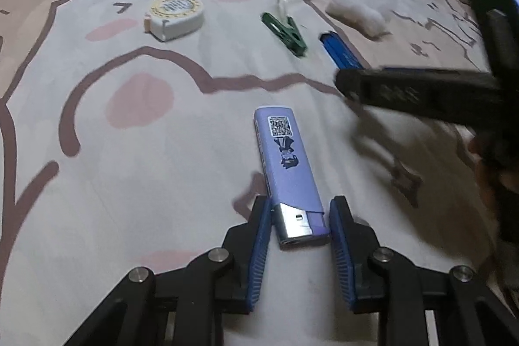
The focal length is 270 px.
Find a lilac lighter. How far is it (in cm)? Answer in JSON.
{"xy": [297, 206], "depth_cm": 11.9}
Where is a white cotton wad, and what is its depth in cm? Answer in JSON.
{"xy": [369, 20], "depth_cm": 27.9}
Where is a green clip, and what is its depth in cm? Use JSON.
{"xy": [290, 35], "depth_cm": 21.4}
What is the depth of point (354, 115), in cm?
18.8
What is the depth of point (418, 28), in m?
0.38
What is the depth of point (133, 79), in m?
0.15
